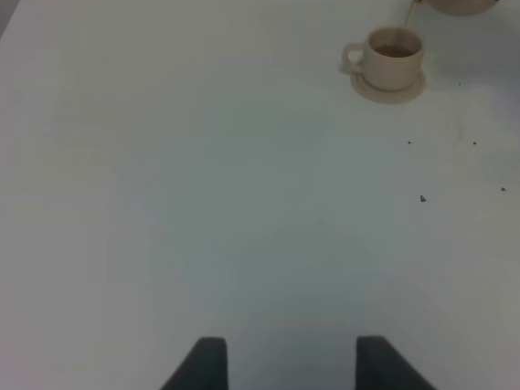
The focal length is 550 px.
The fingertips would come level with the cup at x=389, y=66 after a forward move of 426 millimeters.
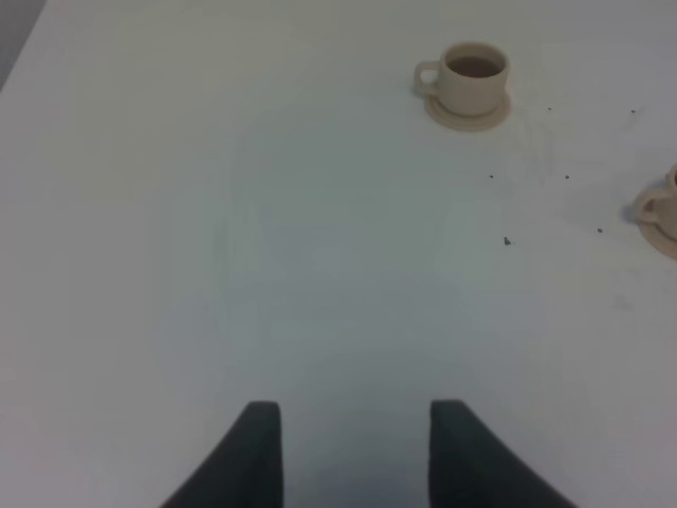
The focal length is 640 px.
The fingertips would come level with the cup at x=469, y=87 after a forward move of 426 millimeters.
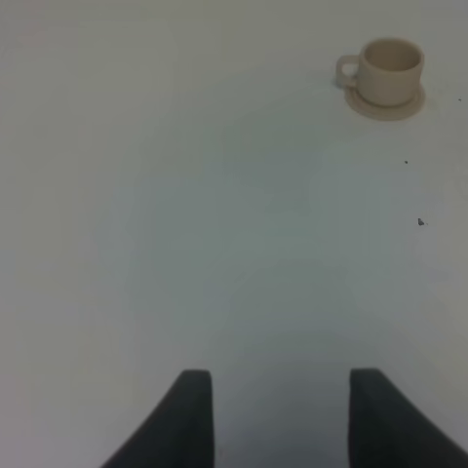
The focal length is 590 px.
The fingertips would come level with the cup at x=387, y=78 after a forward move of 426 millimeters.
